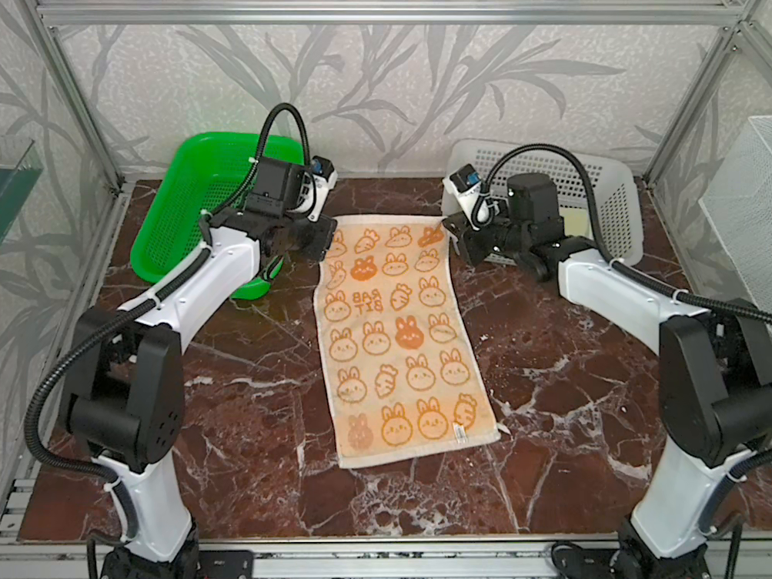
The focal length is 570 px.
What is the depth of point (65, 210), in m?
1.103
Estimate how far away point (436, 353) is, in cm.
97.3
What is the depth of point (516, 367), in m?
0.961
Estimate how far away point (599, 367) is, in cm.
96.2
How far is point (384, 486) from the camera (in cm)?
83.8
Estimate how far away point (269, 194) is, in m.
0.728
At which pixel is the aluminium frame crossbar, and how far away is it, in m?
(731, 15), 0.964 m
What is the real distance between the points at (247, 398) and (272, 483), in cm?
14.4
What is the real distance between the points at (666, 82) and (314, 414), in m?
0.911
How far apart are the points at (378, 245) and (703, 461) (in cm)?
56.8
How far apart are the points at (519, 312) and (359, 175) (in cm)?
47.0
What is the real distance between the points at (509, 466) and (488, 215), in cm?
37.9
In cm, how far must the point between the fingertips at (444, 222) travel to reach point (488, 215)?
12.0
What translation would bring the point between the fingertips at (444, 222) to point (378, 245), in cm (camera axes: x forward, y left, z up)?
2.8, 11.0, -4.1
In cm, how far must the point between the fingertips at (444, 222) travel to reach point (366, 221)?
13.0
